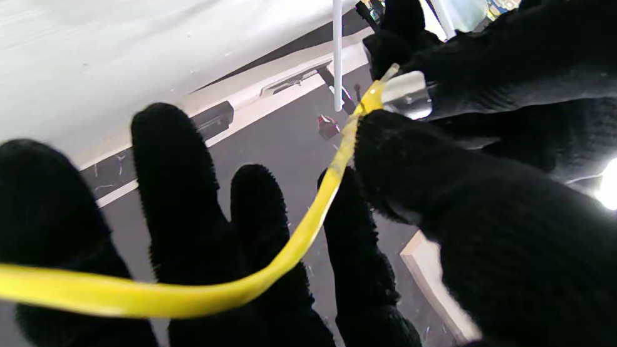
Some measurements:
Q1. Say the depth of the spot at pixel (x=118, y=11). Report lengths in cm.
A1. The spot at pixel (x=118, y=11) sits about 25.2 centimeters away.

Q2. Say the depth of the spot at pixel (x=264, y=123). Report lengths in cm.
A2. The spot at pixel (x=264, y=123) sits about 71.0 centimeters away.

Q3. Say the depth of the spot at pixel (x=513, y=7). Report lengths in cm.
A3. The spot at pixel (x=513, y=7) sits about 200.2 centimeters away.

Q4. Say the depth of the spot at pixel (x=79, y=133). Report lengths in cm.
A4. The spot at pixel (x=79, y=133) sits about 41.8 centimeters away.

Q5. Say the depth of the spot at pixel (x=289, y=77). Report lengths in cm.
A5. The spot at pixel (x=289, y=77) sits about 77.2 centimeters away.

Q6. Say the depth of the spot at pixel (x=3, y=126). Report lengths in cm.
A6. The spot at pixel (x=3, y=126) sits about 29.0 centimeters away.

